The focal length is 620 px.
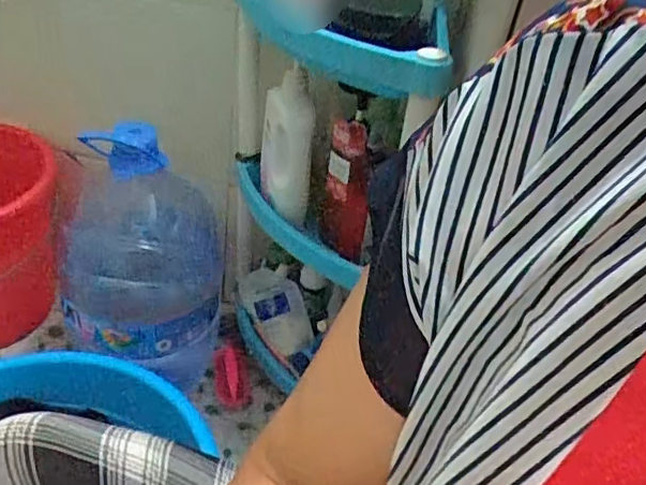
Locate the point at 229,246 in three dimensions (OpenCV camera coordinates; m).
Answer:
(-0.157, 0.006, 1.033)

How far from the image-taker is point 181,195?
0.86m

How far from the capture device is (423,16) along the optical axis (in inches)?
28.29

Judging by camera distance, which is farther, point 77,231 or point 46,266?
point 46,266

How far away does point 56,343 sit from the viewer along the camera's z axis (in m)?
1.12

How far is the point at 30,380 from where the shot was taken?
813 millimetres

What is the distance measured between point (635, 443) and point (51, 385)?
80.7cm

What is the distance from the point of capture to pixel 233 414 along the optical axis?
996mm

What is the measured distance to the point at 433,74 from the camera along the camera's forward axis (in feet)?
2.07

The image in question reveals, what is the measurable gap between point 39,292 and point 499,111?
0.99 m

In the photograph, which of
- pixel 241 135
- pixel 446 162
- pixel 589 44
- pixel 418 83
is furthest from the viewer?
pixel 241 135

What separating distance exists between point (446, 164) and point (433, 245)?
30mm

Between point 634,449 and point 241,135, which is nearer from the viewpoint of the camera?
point 634,449

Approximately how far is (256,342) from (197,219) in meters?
0.25

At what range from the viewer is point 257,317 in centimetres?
107.2

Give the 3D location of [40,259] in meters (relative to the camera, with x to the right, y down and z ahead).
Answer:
(-0.445, 0.026, 0.953)

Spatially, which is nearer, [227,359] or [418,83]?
[418,83]

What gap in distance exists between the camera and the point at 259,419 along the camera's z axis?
1.02m

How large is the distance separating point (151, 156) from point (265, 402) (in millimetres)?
447

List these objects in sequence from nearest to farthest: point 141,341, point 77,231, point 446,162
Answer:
1. point 446,162
2. point 77,231
3. point 141,341

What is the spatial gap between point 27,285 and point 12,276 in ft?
0.11

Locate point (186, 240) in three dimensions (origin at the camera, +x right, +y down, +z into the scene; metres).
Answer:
(-0.206, -0.002, 0.927)

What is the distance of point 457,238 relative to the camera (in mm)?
225
